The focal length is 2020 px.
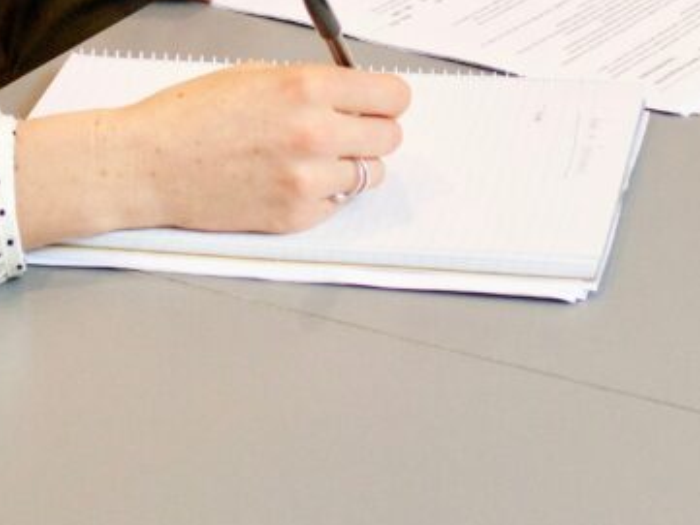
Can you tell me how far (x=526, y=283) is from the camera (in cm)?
91

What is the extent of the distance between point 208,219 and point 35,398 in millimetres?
141

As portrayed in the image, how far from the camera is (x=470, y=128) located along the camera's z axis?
1.03 meters

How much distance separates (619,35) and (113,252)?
345 mm

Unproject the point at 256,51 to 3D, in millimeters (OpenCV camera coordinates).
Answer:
(-52, -119, 1131)

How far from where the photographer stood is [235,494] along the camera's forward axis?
2.58ft

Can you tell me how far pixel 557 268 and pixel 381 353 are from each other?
0.10 m

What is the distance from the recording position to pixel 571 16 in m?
1.15

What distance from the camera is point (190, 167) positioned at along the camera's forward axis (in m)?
0.94

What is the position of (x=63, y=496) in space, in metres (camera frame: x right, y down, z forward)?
(-0.11, 0.09, 0.79)

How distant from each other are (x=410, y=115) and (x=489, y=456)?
0.28 m

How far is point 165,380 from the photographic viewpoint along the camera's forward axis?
2.81 ft

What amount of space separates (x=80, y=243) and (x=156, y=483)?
187 mm

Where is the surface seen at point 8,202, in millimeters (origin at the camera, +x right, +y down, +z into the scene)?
(-156, -28, 921)

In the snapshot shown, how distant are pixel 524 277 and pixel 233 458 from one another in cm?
18

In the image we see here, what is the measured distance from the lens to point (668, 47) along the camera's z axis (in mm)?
1120

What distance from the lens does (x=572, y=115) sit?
1.04 m

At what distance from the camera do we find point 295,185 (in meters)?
0.93
